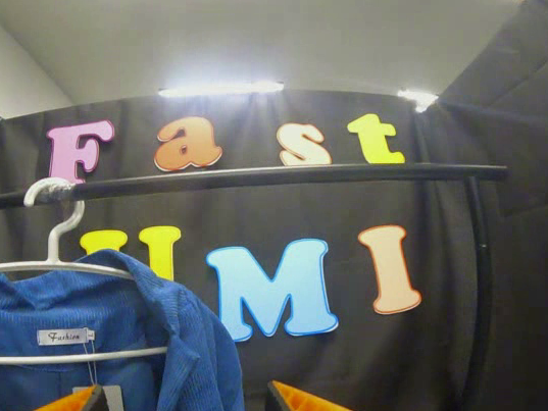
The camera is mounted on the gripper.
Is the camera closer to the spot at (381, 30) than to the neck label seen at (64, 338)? No.
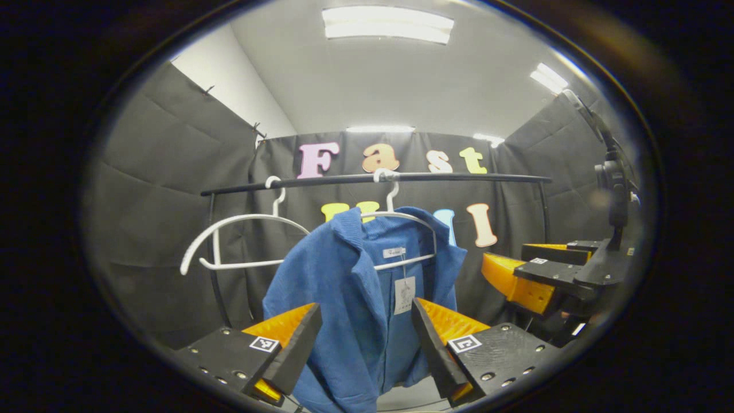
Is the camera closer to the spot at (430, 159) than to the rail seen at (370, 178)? No.
